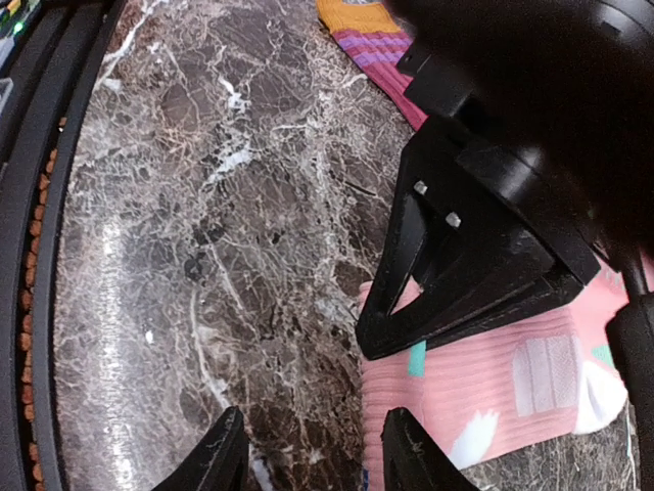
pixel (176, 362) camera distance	0.120 m.
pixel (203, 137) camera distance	0.164 m.
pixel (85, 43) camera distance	0.171 m.
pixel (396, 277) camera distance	0.127 m.
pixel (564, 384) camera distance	0.145 m.
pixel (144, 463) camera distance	0.100 m.
